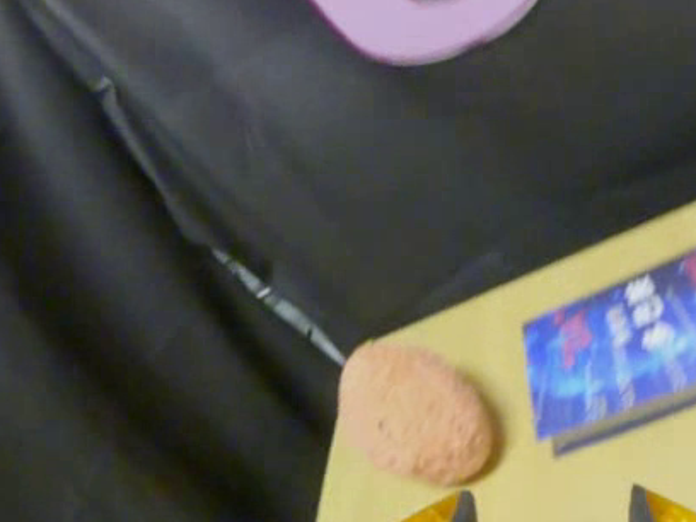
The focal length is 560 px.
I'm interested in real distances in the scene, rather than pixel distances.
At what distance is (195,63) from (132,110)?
0.417 ft

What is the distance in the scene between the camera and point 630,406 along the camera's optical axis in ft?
1.241

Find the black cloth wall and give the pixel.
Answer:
(9, 304)

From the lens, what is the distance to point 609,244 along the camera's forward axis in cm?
61.7

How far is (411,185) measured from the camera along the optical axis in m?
0.718

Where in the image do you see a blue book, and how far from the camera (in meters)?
(667,335), 0.405 meters

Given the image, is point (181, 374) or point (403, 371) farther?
point (181, 374)

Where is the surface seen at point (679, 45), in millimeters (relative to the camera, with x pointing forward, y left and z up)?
(509, -349, 294)

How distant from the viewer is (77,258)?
0.681 m

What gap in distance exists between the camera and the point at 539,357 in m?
0.493

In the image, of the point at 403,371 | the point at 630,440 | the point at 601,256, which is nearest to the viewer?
the point at 630,440

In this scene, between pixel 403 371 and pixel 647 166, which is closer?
pixel 403 371

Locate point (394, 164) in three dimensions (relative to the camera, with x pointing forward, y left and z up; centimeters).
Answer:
(70.6, -5.5, 14.0)

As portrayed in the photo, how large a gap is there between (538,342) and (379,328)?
38.1cm

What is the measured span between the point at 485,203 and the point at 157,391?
1.684 ft

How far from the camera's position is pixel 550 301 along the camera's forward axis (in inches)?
23.81

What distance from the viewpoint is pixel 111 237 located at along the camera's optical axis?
2.369 feet

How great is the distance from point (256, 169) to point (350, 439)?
0.424 meters

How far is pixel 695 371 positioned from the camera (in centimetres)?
35.7
